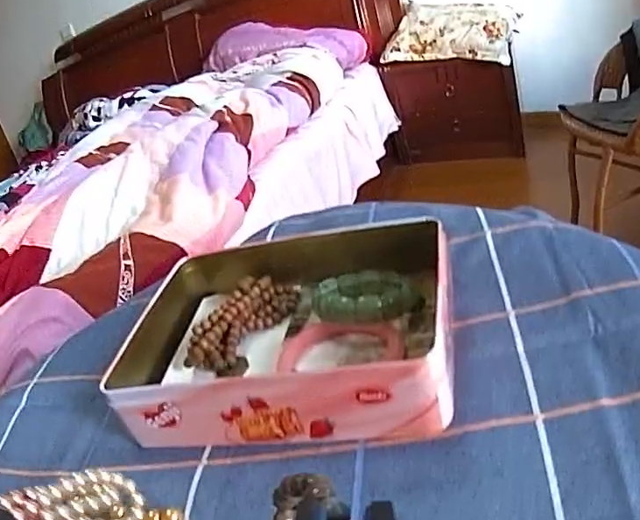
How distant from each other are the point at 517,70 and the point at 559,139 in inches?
14.83

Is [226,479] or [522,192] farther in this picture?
[522,192]

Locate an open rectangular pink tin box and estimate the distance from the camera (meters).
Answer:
[298, 417], 0.264 meters

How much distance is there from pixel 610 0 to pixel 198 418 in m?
2.50

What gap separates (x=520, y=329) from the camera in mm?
301

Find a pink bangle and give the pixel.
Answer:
(341, 346)

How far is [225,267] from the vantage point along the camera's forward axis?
40.7 cm

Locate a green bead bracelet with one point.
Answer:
[369,298]

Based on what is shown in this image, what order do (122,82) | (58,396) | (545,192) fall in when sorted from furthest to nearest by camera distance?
(122,82)
(545,192)
(58,396)

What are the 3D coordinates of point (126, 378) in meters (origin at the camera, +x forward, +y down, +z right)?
(0.316, 0.070, -0.122)

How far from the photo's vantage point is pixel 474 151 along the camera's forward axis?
7.038 ft

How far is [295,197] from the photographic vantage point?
129.2 centimetres

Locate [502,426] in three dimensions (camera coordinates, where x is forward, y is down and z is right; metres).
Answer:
(0.244, 0.079, 0.091)

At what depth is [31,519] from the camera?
0.516 feet

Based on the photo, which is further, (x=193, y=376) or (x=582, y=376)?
(x=193, y=376)

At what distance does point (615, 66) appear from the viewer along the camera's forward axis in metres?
1.27

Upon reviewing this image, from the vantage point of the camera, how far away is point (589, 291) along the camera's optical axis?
1.000 ft

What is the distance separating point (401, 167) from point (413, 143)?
12.6 cm

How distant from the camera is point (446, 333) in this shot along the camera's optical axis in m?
0.26

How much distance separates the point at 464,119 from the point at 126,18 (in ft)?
5.88
